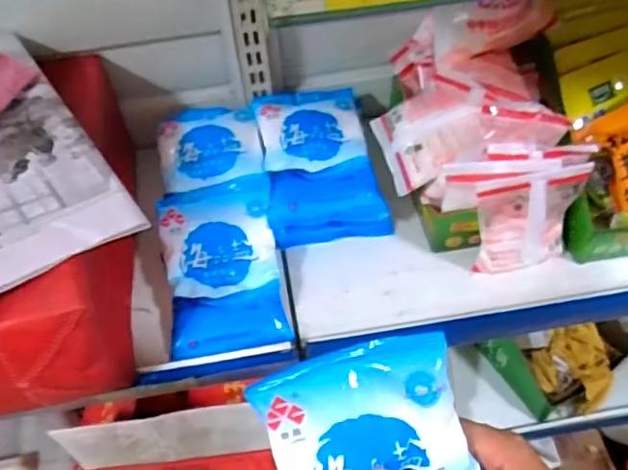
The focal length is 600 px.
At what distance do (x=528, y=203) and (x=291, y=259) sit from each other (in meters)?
0.24

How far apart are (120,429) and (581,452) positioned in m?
0.81

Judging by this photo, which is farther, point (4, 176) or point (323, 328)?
point (323, 328)

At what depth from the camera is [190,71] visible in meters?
0.66

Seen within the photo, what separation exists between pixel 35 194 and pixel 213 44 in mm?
265

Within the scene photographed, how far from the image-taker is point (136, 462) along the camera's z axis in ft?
2.10

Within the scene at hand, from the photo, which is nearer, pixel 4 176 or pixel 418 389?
pixel 418 389

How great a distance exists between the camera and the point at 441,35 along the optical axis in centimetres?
56.2

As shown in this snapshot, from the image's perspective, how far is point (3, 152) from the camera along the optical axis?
506 mm

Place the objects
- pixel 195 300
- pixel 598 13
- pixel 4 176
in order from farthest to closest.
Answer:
1. pixel 598 13
2. pixel 195 300
3. pixel 4 176

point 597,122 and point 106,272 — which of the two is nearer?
point 106,272

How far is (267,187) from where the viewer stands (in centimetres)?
59.4

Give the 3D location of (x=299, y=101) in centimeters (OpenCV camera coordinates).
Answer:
(-1.6, -14.8, 66.6)

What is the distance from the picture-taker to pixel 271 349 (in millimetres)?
563

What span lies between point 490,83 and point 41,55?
45.3 centimetres

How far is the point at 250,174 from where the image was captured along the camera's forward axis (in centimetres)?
61.1

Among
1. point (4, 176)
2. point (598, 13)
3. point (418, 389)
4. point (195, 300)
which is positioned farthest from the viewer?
point (598, 13)

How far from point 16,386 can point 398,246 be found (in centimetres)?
36.7

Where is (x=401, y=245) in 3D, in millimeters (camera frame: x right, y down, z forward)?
(90, 10, 620)

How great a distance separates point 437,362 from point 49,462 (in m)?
0.61

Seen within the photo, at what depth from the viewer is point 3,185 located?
482mm

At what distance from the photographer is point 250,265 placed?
23.05 inches

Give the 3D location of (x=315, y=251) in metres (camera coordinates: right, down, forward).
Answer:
(0.002, 0.018, 0.629)
